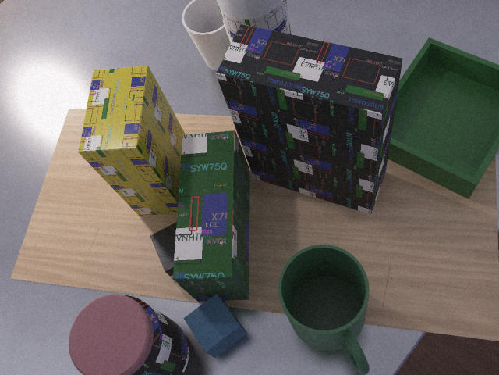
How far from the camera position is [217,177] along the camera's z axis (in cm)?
54.6

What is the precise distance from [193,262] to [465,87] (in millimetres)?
401

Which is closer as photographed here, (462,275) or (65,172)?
(462,275)

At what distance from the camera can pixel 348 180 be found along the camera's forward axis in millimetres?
544

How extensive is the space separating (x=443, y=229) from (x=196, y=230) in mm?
275

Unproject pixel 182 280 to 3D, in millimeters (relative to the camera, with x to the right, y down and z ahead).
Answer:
(-65, 91, 512)

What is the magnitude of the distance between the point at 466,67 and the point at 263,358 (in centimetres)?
42.0

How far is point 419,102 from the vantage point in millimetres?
649

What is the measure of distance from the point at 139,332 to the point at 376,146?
0.265 meters

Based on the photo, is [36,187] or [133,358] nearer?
[133,358]

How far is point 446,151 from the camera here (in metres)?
0.616

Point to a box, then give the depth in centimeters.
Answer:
[213, 218], 52.7 centimeters

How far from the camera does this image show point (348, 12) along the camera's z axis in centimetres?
73.2

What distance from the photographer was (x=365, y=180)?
528 millimetres

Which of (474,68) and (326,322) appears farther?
(474,68)

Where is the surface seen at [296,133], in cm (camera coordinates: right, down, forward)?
(4.5, -5.1, 49.8)

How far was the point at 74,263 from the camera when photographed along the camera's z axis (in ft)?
2.097

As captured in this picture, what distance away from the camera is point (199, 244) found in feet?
1.697
